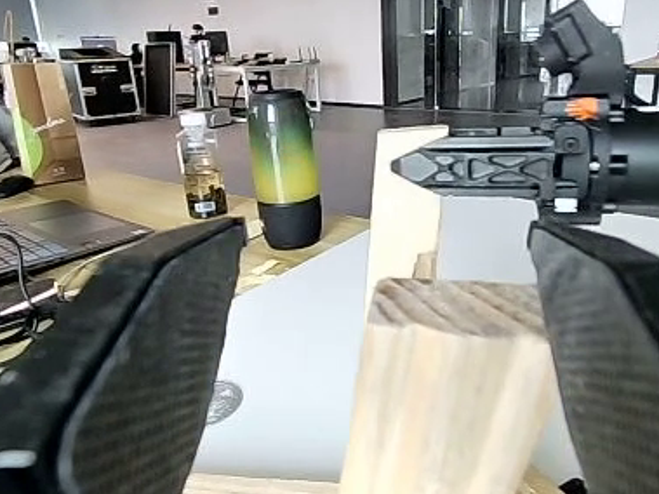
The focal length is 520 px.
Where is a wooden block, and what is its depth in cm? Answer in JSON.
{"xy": [454, 392], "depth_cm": 10.7}
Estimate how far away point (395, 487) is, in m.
0.120
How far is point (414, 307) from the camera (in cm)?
10.6
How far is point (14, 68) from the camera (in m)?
1.103
